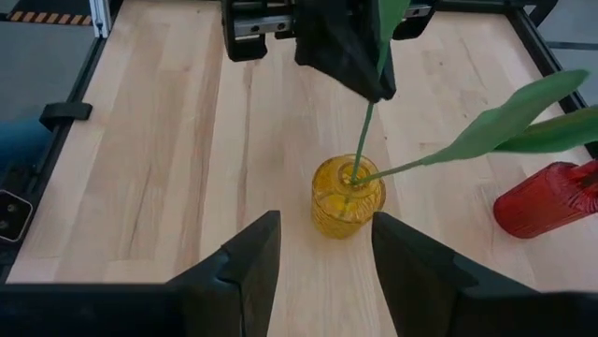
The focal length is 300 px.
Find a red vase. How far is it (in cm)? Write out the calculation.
Location: (553, 199)
Opposite edges: (539, 171), (561, 226)
Size in the image = √((561 - 539)² + (226 - 171)²) = 59 px
Real size ≈ 6.1 cm
Distance from the camera = focal length · real size / size in the image = 300 · 6.1 / 59 = 31.0 cm
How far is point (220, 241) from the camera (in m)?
0.34
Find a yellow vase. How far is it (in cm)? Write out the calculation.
Location: (346, 202)
Opposite edges: (317, 171), (366, 221)
Size in the image = √((366 - 317)² + (221 - 171)²) = 70 px
Real size ≈ 6.5 cm
Distance from the camera = focal length · real size / size in the image = 300 · 6.5 / 70 = 27.9 cm
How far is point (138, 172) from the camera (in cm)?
36.8
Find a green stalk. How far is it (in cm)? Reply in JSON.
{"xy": [383, 48], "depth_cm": 21.2}
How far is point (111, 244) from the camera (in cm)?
32.4
